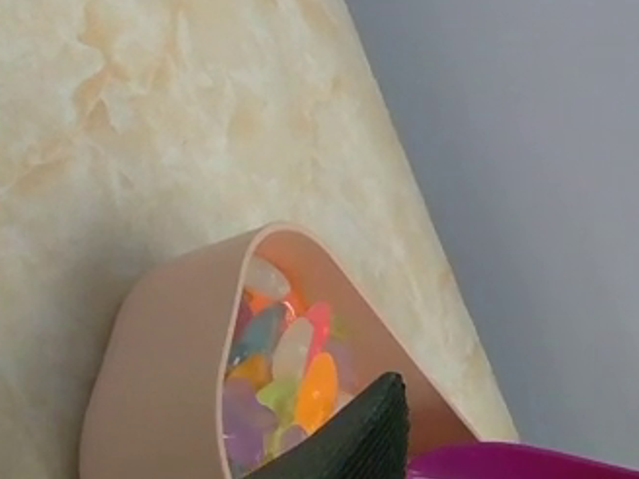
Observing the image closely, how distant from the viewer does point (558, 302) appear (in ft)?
1.823

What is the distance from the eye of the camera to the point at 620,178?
51.3 cm

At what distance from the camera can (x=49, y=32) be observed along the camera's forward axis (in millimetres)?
249

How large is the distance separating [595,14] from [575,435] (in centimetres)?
29.8

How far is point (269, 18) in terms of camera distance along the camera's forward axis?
373 millimetres

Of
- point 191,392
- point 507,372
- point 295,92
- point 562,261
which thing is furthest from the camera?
point 507,372

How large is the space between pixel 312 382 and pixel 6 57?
0.111m

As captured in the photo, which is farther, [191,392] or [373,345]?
[373,345]

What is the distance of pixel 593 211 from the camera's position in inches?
20.72

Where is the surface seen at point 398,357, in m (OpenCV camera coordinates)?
(0.027, 0.040, 0.286)

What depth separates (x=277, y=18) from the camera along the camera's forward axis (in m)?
0.382

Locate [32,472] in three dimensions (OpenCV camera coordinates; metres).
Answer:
(-0.060, 0.051, 0.199)

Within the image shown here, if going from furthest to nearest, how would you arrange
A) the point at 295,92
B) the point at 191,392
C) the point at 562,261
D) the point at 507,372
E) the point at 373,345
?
the point at 507,372, the point at 562,261, the point at 295,92, the point at 373,345, the point at 191,392

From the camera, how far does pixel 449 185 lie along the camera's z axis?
1.796 feet

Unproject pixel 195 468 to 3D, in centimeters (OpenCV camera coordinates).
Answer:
(-2.5, 4.8, 18.4)

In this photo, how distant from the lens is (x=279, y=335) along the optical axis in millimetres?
231

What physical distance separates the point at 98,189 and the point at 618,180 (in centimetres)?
36.4

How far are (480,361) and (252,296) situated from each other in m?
0.303

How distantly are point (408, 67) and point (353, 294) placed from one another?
0.968 feet

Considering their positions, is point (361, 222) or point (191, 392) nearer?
point (191, 392)

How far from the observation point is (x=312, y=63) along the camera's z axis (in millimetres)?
403

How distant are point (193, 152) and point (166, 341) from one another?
100 millimetres

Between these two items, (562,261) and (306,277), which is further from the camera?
(562,261)
